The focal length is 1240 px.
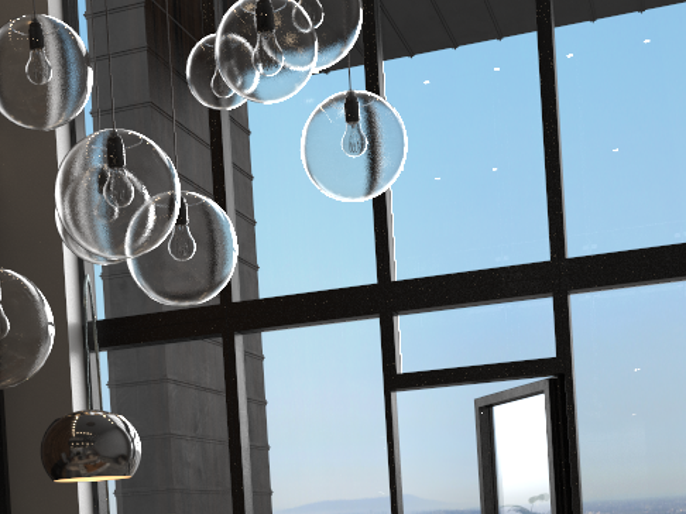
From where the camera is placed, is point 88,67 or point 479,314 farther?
point 479,314

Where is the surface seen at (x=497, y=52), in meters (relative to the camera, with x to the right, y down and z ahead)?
(0.75, -0.97, 6.58)

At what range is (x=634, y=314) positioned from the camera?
6.15 metres

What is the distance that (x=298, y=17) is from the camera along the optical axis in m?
2.33

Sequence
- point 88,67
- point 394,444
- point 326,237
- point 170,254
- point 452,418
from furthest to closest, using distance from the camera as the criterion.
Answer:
point 452,418, point 326,237, point 394,444, point 88,67, point 170,254

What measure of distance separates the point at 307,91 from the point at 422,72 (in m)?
0.61

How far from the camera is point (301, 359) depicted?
6.56 meters

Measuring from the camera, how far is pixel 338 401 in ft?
21.2

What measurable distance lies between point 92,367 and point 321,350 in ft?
4.26

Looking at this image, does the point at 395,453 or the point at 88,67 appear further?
the point at 395,453

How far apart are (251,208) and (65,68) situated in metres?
4.05

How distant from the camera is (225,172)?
22.2ft

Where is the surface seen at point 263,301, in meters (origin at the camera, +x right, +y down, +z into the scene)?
(-0.42, 0.23, 6.56)

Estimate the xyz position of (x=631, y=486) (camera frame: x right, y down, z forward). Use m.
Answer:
(1.39, 1.09, 5.99)

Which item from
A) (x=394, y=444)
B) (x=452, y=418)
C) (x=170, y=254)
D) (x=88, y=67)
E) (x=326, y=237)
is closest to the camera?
(x=170, y=254)

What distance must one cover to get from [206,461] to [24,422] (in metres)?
1.03

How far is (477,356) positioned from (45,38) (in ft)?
12.9

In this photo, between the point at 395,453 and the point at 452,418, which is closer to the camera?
the point at 395,453

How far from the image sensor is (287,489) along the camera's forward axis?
6442 mm

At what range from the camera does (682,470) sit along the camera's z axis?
5.94 meters

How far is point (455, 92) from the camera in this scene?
6.61 meters

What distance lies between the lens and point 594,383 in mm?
6130

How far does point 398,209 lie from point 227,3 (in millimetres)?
1495
